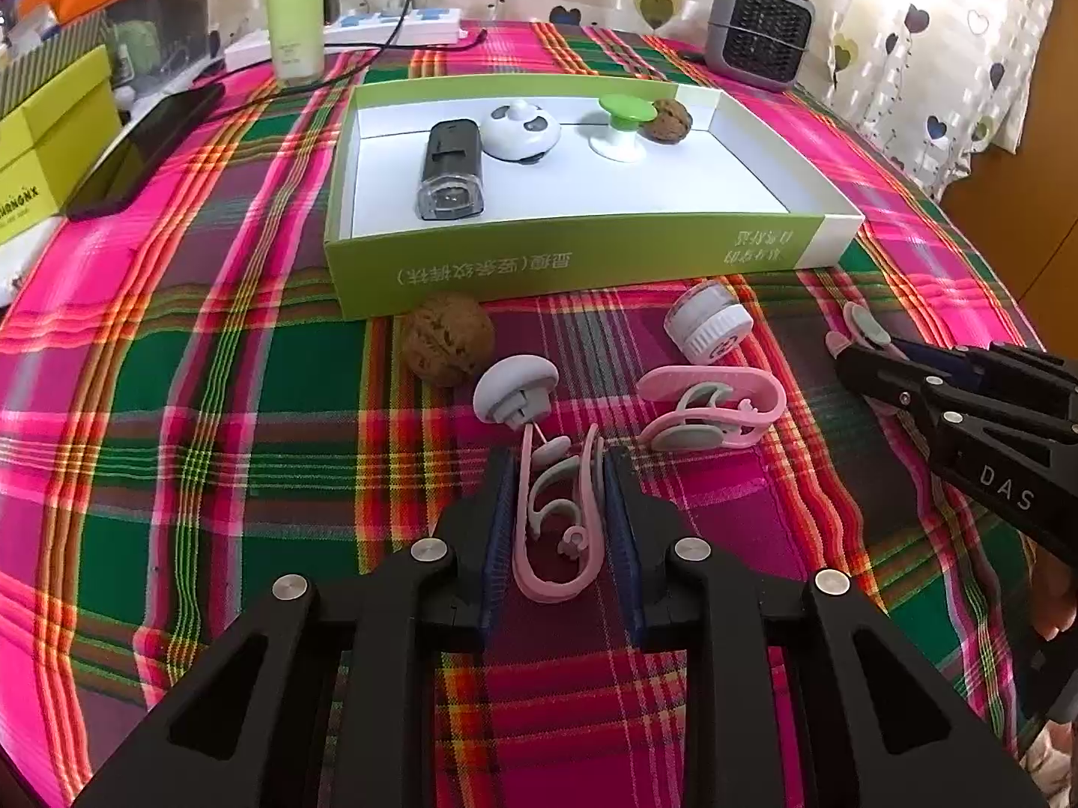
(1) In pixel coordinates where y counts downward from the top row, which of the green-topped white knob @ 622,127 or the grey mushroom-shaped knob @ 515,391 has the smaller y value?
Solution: The green-topped white knob.
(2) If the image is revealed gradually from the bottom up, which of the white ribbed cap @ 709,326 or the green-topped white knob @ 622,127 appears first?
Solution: The white ribbed cap.
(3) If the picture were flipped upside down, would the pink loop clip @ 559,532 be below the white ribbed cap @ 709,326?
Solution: No.
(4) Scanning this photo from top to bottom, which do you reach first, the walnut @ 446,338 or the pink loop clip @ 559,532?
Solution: The walnut.
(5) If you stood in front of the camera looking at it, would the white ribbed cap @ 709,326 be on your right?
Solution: No.
